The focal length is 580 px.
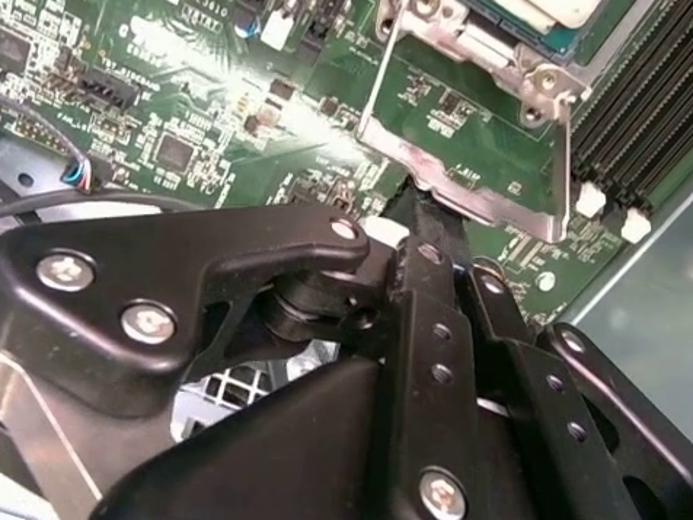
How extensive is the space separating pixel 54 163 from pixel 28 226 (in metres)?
0.165

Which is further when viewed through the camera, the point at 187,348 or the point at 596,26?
the point at 596,26

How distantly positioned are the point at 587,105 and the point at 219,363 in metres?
0.150

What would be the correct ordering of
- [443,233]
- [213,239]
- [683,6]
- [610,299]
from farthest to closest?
[610,299] → [683,6] → [443,233] → [213,239]

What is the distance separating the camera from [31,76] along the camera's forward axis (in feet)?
0.636

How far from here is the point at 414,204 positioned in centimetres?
15.0

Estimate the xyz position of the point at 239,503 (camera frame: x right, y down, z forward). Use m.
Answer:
(-0.011, 0.024, 0.059)

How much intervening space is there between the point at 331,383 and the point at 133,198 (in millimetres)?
151

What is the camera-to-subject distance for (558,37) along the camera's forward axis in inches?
6.71

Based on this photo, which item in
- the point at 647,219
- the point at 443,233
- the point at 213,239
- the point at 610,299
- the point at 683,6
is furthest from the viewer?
the point at 610,299

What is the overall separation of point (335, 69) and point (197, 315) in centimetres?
13.1

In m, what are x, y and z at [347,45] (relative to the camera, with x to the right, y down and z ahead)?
(0.000, -0.068, 0.182)

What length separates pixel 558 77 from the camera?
17.8 cm

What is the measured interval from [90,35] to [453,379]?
0.166m

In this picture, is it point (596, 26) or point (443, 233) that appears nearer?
point (443, 233)

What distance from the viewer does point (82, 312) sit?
0.067 metres

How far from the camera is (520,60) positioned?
0.176 meters

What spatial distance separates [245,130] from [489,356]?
12.9cm

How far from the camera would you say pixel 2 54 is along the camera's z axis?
0.190 m

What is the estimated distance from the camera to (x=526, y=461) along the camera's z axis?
0.082m

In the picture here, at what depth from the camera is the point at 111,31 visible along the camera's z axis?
0.184 metres

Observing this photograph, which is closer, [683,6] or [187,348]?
[187,348]

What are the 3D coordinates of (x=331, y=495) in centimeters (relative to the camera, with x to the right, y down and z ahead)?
(-0.2, 2.6, 6.4)
